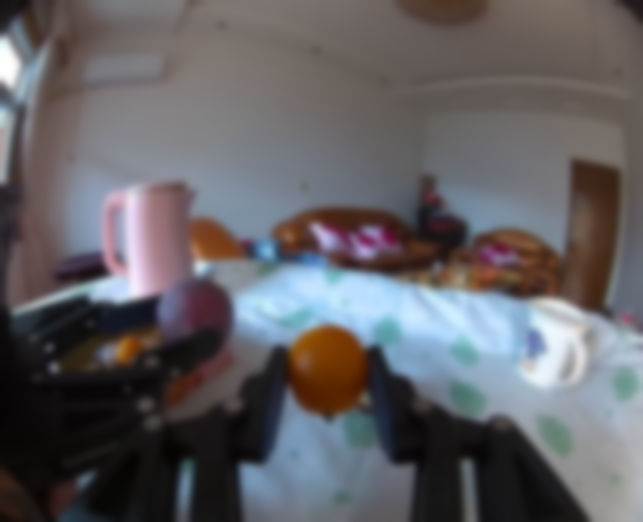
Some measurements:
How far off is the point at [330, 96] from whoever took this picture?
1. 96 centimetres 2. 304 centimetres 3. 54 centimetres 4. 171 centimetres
2
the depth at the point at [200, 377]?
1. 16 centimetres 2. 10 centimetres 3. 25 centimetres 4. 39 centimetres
3
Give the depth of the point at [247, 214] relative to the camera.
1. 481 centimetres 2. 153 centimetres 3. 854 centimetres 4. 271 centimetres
4
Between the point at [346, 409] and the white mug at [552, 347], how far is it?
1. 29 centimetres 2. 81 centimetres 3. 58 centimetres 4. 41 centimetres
1
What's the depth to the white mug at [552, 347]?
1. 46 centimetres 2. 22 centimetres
2
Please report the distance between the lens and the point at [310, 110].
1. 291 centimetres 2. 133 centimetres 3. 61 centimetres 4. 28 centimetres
1
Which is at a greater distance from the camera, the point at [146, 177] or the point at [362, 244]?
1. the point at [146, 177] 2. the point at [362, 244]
2
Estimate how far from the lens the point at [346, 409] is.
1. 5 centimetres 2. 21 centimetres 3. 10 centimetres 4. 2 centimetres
3
